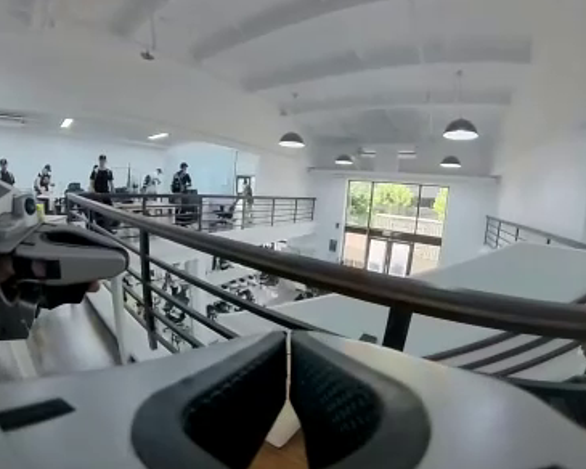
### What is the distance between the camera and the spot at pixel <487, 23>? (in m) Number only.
1.99

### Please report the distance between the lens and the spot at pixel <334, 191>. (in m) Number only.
6.74

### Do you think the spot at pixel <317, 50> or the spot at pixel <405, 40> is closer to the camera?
spot at pixel <405, 40>

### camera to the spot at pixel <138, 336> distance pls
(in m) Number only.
1.55

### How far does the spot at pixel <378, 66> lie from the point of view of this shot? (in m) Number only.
3.46

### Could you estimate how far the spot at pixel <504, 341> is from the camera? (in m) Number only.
1.49

